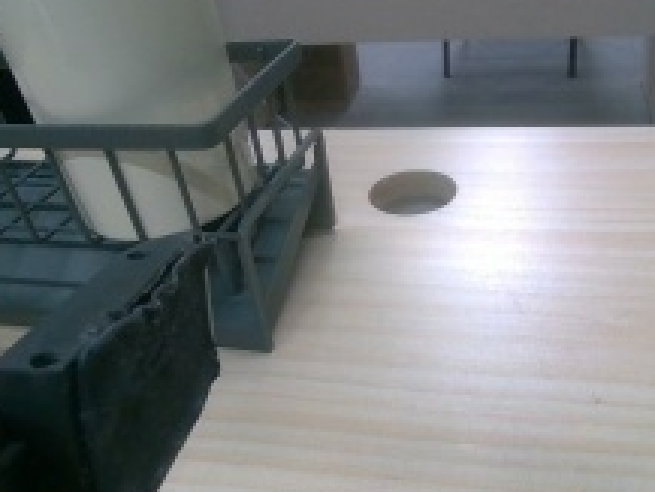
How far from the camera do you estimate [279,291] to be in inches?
12.00

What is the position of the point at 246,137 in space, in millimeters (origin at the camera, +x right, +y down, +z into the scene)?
(-34, -47, 287)

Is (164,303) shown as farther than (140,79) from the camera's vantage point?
No

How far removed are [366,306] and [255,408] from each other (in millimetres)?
70

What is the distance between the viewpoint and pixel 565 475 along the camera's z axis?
0.697 feet

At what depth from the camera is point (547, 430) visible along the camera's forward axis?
0.228 meters

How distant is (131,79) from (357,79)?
6.834 feet

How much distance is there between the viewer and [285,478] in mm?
233

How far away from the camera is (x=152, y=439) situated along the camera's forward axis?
0.268 ft

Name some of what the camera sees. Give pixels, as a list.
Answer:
- basket (37, 161)

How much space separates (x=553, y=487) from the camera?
210 mm

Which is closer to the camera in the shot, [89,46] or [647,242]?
[89,46]

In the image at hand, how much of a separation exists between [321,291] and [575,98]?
1863 millimetres

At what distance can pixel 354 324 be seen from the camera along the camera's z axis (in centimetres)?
29.2

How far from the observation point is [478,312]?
28.4 cm

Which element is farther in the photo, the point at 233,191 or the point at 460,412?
the point at 233,191

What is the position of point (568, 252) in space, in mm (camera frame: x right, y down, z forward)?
(118, 3, 309)

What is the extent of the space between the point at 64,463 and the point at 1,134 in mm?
226
